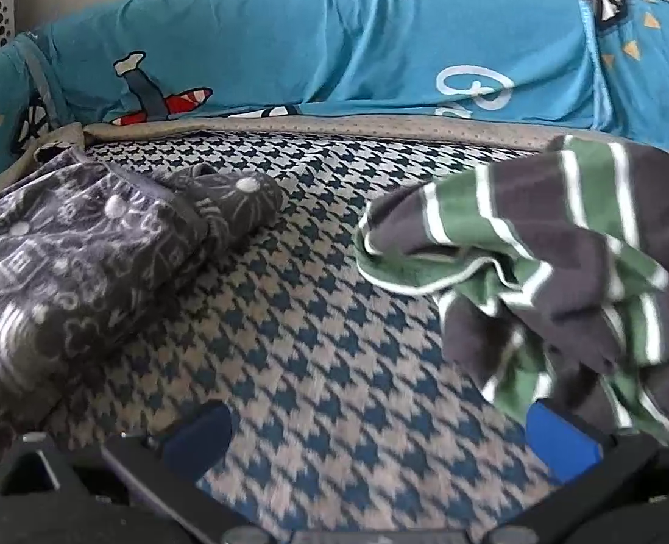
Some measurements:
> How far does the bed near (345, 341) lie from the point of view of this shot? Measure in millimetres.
roughly 262 millimetres
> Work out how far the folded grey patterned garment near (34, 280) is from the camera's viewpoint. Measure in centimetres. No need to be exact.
roughly 23 centimetres
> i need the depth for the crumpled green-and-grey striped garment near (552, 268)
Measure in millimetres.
roughly 203 millimetres
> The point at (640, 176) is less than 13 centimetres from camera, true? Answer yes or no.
no
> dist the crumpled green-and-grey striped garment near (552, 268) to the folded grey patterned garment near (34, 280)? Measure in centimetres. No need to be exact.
roughly 29 centimetres
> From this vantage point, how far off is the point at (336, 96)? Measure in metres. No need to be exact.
roughly 0.46 metres
